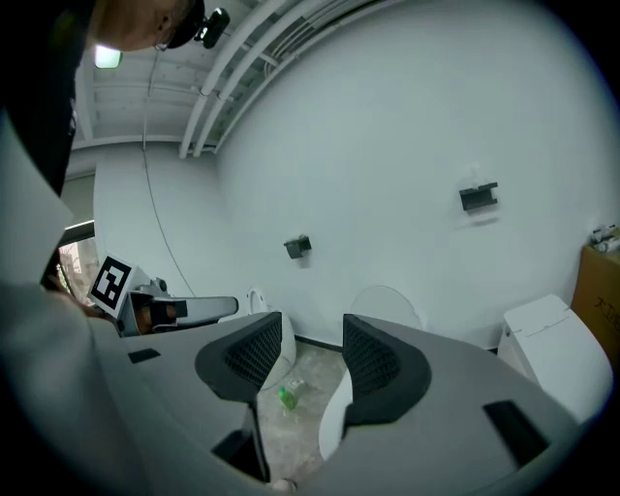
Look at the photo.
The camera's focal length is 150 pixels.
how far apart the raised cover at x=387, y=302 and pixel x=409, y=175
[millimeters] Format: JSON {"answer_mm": 629}
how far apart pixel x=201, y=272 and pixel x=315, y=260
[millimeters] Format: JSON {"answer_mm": 1331}
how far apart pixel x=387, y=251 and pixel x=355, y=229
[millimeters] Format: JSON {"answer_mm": 236}
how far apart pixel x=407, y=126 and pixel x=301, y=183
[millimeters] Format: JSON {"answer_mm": 746}
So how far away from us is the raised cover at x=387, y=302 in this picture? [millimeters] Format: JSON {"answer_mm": 561}
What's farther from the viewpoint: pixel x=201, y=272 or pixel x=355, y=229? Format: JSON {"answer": "pixel x=201, y=272"}
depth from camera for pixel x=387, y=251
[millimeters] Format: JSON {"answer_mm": 795}
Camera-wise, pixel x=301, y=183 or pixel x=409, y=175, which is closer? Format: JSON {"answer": "pixel x=409, y=175"}
